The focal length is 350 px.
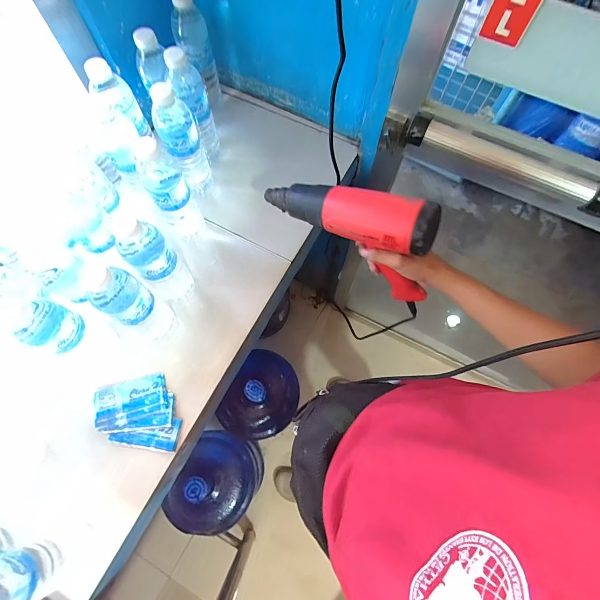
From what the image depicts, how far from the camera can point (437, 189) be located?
1.72m

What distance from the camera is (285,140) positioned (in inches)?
28.35

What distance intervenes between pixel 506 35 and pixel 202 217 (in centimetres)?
51.0

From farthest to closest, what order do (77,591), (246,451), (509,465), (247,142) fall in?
(246,451), (247,142), (77,591), (509,465)

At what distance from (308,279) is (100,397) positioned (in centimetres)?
97.9

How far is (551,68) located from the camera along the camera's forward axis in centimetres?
40.9

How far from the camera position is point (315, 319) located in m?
1.50

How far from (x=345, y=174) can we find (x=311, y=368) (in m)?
0.85

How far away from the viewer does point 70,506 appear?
0.49 meters

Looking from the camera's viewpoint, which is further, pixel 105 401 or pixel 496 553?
pixel 105 401

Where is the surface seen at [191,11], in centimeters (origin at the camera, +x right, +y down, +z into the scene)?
(-18.1, -48.0, 57.9)

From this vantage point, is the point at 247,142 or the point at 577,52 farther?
the point at 247,142

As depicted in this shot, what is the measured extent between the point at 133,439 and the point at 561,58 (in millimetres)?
741

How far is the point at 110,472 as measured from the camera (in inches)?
20.17

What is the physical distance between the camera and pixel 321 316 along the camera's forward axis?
1.50 m

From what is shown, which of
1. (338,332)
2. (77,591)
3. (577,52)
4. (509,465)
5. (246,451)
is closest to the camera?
(509,465)

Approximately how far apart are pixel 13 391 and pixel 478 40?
2.647 ft

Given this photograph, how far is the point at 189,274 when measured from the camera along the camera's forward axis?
0.61 m

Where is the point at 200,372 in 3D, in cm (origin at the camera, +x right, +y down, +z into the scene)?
(-16.1, 11.7, 56.3)

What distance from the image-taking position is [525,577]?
0.568 ft

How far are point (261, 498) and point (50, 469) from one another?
90.1cm

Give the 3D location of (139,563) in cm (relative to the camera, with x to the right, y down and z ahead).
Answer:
(-51.6, 84.7, 111.8)
